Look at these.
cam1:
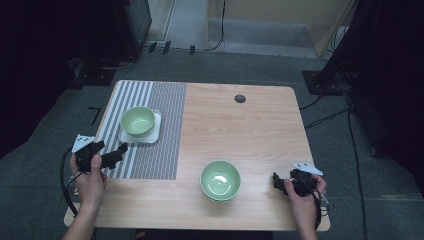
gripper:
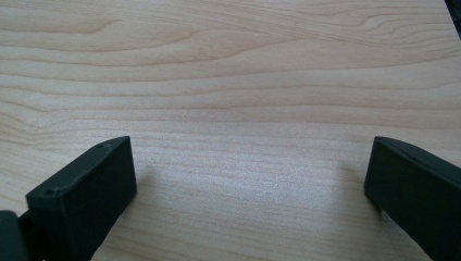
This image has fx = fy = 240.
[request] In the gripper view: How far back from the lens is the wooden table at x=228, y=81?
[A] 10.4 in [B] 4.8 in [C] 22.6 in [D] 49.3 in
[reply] B
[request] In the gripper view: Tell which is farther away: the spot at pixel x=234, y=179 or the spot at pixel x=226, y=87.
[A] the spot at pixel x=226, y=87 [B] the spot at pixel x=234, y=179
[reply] A
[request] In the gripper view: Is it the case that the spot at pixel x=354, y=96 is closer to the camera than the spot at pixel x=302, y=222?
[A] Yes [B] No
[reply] B
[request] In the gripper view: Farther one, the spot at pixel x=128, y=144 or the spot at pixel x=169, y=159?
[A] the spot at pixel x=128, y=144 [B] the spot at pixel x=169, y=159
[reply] B
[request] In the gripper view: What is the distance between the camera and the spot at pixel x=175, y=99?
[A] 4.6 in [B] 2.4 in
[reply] A
